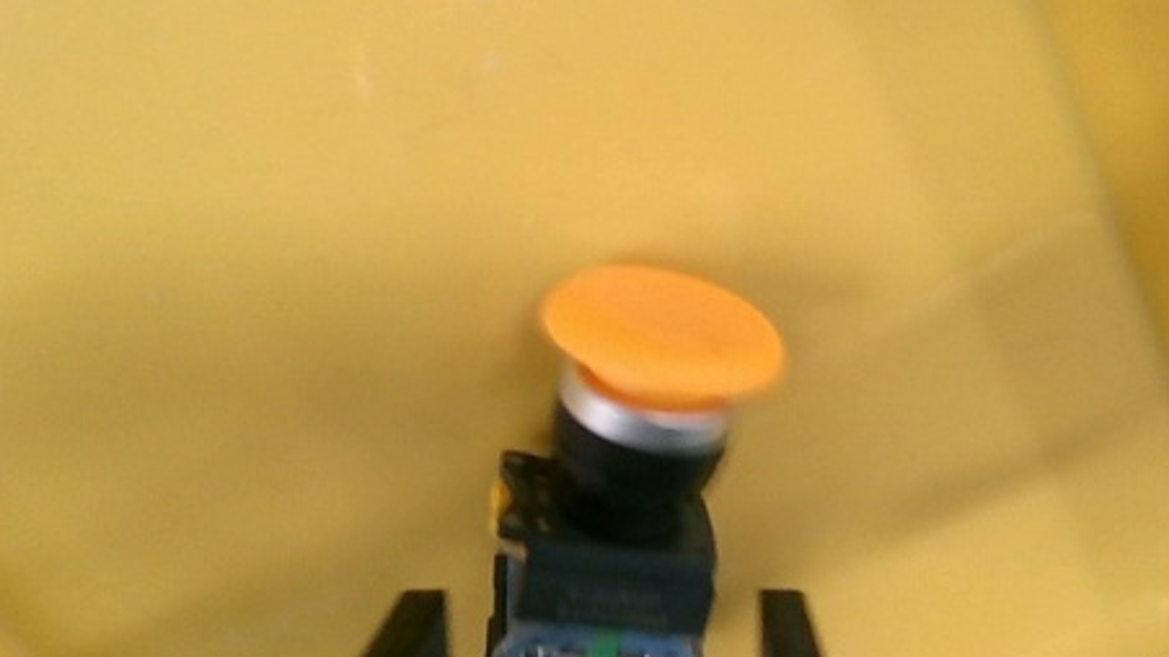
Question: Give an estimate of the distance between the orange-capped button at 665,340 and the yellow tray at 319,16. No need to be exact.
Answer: Around 3 inches.

